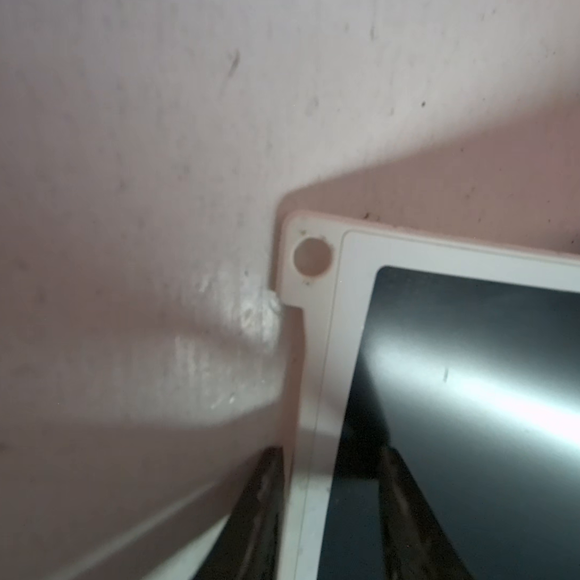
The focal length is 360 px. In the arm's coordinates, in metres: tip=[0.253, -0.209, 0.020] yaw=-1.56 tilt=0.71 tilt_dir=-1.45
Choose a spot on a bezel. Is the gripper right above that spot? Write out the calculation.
Bezel: pixel (311, 396)
Spot straight below the gripper: (325, 470)
Error right in the image ≈ -0.005 m
Error up in the image ≈ 0.026 m
Image right, in the arm's axes = (cos(yaw), sin(yaw)) = (cos(-1.56), sin(-1.56)) = (0.011, -1.000)
Image up, in the arm's axes = (-sin(yaw), cos(yaw)) = (1.000, 0.011)
Move = error right * image right + error up * image up = -0.005 * (0.011, -1.000) + 0.026 * (1.000, 0.011) = (0.026, 0.005) m
Target = tip + move = (0.253, -0.209) + (0.026, 0.005) = (0.279, -0.204) m
Length of the move = sqrt(0.026^2 + 0.005^2) = 0.026 m
Lined up (within 0.02 m)? 0.026 >= 0.02, so no
